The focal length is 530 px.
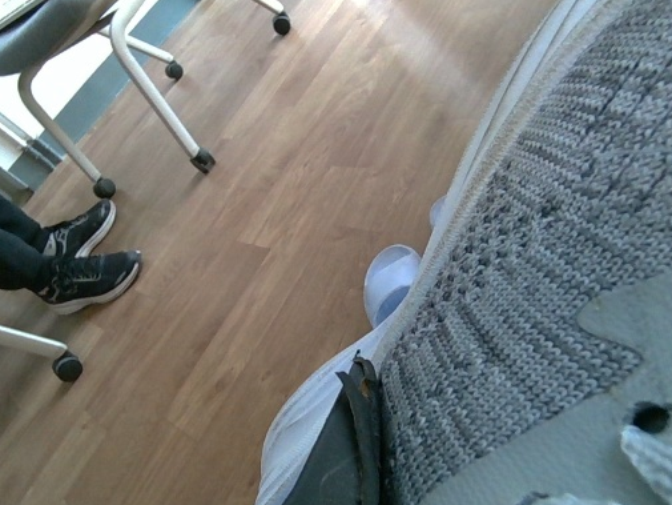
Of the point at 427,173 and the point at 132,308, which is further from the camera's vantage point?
the point at 132,308

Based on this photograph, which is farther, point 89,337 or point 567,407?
point 89,337

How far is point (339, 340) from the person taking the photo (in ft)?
2.331

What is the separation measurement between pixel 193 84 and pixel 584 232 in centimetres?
168.8

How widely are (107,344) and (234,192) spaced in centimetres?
39.3

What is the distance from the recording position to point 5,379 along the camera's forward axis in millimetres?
1165

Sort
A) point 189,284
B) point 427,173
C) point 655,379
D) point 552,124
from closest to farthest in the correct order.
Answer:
point 655,379
point 552,124
point 427,173
point 189,284

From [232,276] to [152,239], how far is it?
1.107 feet

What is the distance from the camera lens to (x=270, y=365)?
0.758 m

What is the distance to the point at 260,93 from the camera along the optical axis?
4.292 feet

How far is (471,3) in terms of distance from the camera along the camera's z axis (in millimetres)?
1023

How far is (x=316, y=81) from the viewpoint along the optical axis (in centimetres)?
118.1

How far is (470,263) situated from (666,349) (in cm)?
3.5

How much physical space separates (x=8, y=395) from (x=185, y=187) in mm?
588

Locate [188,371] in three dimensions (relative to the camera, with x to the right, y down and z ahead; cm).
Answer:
(-24.0, 19.2, 85.6)

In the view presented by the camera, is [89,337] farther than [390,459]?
Yes

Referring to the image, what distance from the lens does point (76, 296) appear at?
1136mm

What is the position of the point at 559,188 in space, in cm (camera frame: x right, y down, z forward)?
(3.4, -1.0, 8.2)

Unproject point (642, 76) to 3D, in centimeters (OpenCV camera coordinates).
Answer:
(4.7, -2.7, 8.1)

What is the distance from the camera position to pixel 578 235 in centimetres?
7.3

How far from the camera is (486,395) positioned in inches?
2.75

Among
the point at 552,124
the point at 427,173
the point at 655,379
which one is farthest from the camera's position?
the point at 427,173

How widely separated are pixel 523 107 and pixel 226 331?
0.795 m
